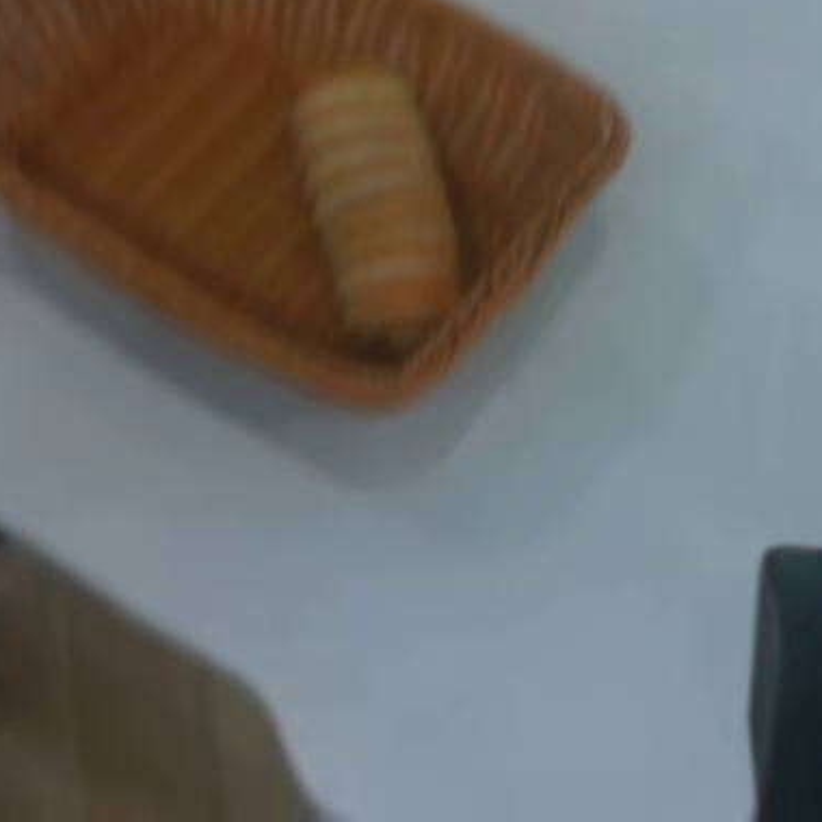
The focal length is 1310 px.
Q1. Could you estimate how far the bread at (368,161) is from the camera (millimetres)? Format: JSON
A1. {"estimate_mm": 599}

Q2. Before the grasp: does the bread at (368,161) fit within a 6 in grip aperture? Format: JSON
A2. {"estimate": true}

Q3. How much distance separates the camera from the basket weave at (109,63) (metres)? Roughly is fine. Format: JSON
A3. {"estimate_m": 0.67}

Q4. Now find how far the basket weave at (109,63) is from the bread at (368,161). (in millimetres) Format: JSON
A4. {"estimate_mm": 163}

